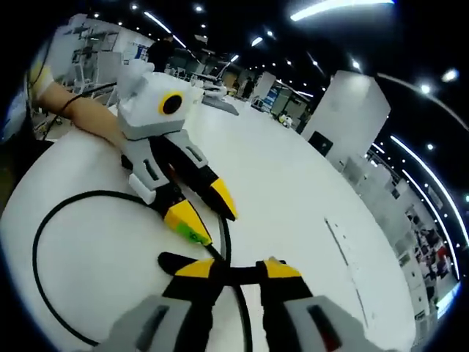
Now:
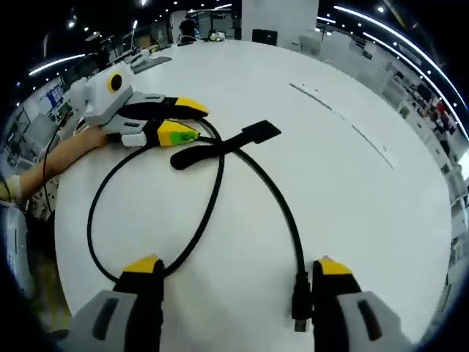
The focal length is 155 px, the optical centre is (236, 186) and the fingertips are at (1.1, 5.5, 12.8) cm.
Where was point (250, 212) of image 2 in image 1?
out of view
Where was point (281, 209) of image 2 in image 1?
out of view
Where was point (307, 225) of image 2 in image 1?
out of view
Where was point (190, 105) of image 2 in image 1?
[223, 196]
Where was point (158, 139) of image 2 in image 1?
[166, 213]
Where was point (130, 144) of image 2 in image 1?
[134, 188]
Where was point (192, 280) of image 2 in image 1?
out of view
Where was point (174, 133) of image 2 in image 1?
[185, 225]
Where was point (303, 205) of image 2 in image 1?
out of view
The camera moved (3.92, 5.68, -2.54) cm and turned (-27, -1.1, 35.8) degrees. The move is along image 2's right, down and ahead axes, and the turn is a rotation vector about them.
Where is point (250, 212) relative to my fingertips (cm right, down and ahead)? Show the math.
In image 1: out of view, so can't triangulate
Depth ≈ 14.1 cm
Right of the camera = (x - centre x) · depth / focal length = (250 - 236) · 14.1 / 155 = 1.3 cm
Down from the camera = (y - centre y) · depth / focal length = (212 - 186) · 14.1 / 155 = 2.4 cm
Offset = (right, down, depth) - fingertips = (1.3, 2.4, 14.1) - (1.1, 5.5, 12.8) = (0.2, -3.1, 1.3) cm
If I closed now, would that point be between the fingertips? no
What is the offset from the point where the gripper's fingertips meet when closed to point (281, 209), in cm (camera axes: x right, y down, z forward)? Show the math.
In image 1: out of view, so can't triangulate
Depth ≈ 14.2 cm
Right of the camera ≈ 4.3 cm
Down from the camera ≈ 2.1 cm
Offset = (right, down, depth) - fingertips = (4.3, 2.1, 14.2) - (1.1, 5.5, 12.8) = (3.2, -3.4, 1.4) cm
If I closed now, would that point be between the fingertips? no
